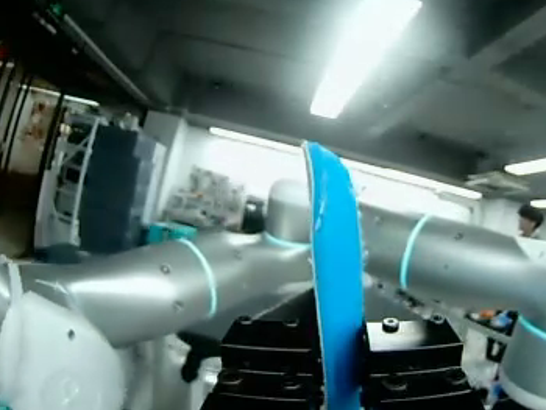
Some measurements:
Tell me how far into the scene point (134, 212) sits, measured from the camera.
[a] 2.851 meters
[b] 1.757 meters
[b]
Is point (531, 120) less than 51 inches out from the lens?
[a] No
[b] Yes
[a]
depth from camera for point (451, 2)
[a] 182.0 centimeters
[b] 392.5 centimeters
[a]
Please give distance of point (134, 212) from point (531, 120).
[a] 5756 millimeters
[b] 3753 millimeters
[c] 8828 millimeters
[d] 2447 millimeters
[b]
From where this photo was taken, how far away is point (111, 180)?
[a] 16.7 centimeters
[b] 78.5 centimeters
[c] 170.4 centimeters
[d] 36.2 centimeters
[c]
